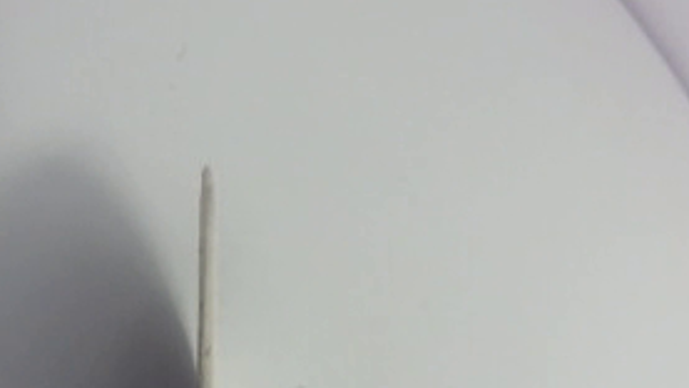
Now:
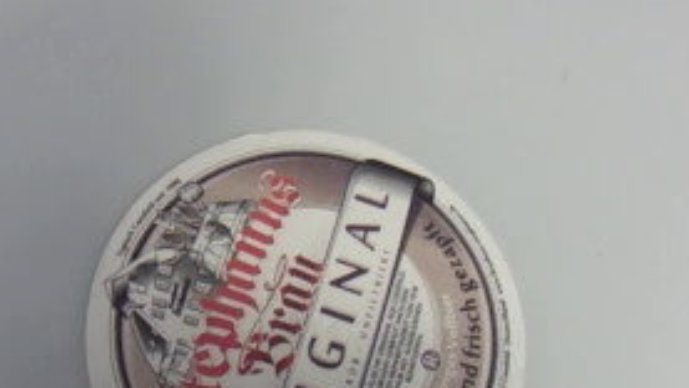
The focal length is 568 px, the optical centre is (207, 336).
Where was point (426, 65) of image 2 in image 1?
[45, 76]
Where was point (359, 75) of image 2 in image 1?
out of view
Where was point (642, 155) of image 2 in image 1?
[256, 106]
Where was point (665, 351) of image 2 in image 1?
[278, 267]
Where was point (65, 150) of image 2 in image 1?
out of view
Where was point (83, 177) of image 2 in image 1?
out of view
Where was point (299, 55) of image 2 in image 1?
out of view
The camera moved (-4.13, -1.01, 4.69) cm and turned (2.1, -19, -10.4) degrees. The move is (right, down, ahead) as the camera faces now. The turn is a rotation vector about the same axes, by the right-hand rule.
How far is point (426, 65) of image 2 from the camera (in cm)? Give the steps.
Same point in image 1: (45, 76)
Lens distortion: too large to triangulate
Depth by eye ≈ 14.0 cm
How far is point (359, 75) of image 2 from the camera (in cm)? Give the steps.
Same point in image 1: out of view, so can't triangulate
Depth by eye ≈ 13.9 cm
